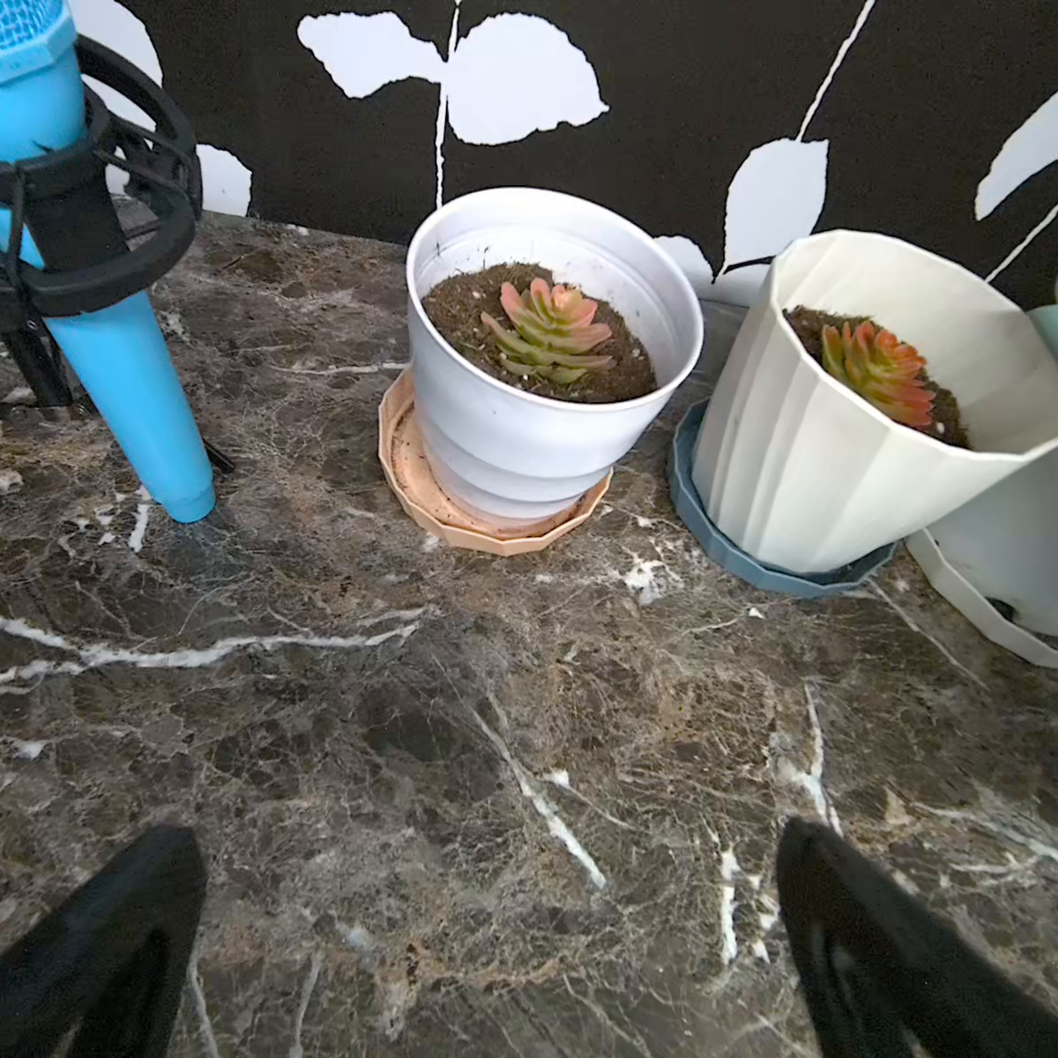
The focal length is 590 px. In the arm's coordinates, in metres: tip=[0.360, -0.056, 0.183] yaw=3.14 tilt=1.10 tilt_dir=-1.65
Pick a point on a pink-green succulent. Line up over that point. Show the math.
Pink-green succulent: pixel (545, 350)
Where the gripper would land: (424, 921)
Error right in the image ~ 0.036 m
Error up in the image ~ 0.196 m
Image right, in the arm's axes = (cos(yaw), sin(yaw)) = (cos(3.14), sin(3.14)) = (-1.000, 0.002)
Image up, in the arm's axes = (-sin(yaw), cos(yaw)) = (-0.002, -1.000)
Move = error right * image right + error up * image up = 0.036 * (-1.000, 0.002) + 0.196 * (-0.002, -1.000) = (-0.036, -0.196) m
Target = tip + move = (0.360, -0.056) + (-0.036, -0.196) = (0.324, -0.252) m
Length of the move = sqrt((-0.036)**2 + (-0.196)**2) = 0.199 m
Lined up to begin with (within 0.02 m)? 0.199 >= 0.02, so no
